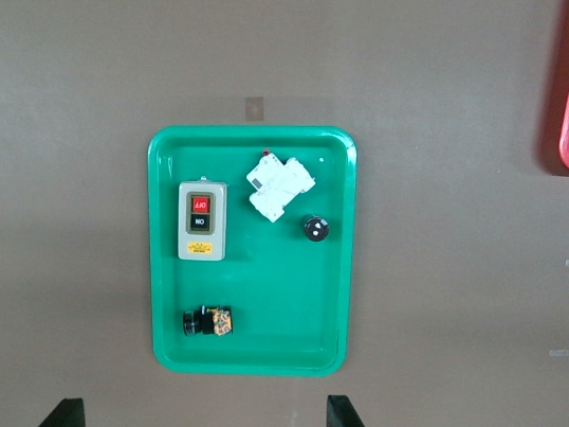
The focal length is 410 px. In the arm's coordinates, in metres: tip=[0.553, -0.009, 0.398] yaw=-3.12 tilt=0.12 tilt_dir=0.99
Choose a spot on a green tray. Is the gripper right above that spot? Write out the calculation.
Green tray: at (283, 282)
Spot straight below the gripper: (246, 238)
Offset right in the image ≈ 0.051 m
Offset up in the image ≈ -0.061 m
Image right, in the arm's axes = (cos(yaw), sin(yaw)) = (cos(-3.12), sin(-3.12)) = (-1.000, -0.022)
Image up, in the arm's axes = (-sin(yaw), cos(yaw)) = (0.022, -1.000)
Move = offset right × image right + offset up × image up = 0.051 × (-1.000, -0.022) + (-0.061) × (0.022, -1.000) = (-0.052, 0.060) m
Target = tip + move = (0.553, -0.009) + (-0.052, 0.060) = (0.501, 0.051) m
Length of the move = √((-0.052)² + 0.060²) = 0.079 m
Lined up (within 0.02 m)? 0.079 ≥ 0.02, so no
